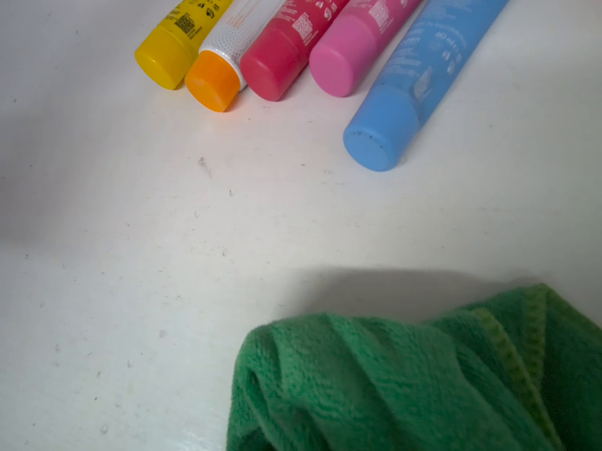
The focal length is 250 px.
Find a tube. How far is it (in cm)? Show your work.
Position in the image: (435, 49)
Edges: (392, 54), (447, 90)
Span in pixels = √((447 − 392)² + (90 − 54)²) = 66 px
Actual span ≈ 3.0 cm
Distance from the camera = focal length × actual span ÷ span in pixels = 250 × 3.0 ÷ 66 = 11.4 cm
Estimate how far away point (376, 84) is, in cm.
11.4
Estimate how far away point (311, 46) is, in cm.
14.3
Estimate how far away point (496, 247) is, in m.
0.102
